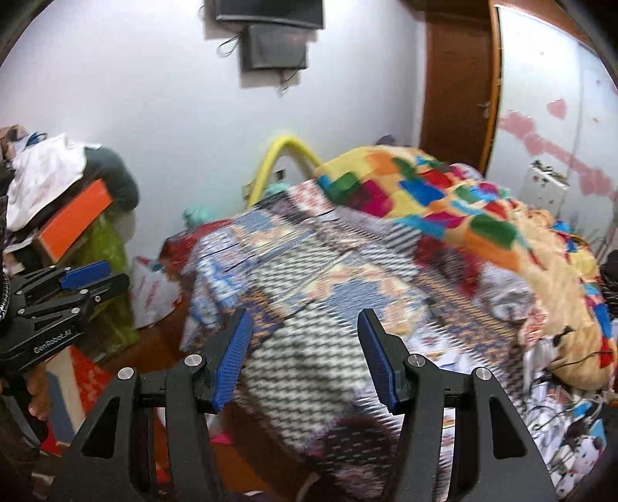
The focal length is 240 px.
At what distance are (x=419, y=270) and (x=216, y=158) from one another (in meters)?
1.133

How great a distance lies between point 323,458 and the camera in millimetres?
304

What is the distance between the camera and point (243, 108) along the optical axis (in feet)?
3.605

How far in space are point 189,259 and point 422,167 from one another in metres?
0.991

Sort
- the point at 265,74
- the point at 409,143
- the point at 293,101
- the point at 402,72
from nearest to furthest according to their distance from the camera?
1. the point at 265,74
2. the point at 293,101
3. the point at 402,72
4. the point at 409,143

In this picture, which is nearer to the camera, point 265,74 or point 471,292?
point 471,292

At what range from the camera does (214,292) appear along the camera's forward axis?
469 millimetres

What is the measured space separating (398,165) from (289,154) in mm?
851

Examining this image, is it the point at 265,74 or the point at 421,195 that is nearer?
the point at 421,195

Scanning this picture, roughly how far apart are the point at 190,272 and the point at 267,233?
0.224 m

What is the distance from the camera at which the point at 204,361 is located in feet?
0.255

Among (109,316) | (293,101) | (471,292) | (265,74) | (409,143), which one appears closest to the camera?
(471,292)

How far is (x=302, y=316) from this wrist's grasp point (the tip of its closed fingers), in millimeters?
325

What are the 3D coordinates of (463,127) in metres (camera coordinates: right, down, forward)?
(1.793, -1.419, 1.908)

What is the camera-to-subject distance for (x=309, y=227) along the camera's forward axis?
0.651m

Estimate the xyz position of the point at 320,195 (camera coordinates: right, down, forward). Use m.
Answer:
(0.070, -0.230, 0.891)

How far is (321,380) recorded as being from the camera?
361 mm

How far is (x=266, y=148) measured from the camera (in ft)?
4.375

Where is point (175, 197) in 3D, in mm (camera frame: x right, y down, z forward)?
(-670, -306, 1107)

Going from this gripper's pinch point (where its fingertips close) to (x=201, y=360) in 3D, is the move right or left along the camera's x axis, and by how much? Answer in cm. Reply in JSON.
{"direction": "left", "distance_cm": 3.9}

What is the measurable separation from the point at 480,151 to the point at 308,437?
2888 mm

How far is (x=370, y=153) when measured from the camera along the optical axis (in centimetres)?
87.2

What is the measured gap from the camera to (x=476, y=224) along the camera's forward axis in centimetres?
51.9

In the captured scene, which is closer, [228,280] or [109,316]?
[228,280]

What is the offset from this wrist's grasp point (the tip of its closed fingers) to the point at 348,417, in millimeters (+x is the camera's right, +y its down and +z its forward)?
(74, 226, 188)

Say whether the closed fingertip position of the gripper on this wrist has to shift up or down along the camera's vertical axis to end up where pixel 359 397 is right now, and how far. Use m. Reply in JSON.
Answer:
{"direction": "down", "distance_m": 0.185}

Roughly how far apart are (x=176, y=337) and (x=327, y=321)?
0.803m
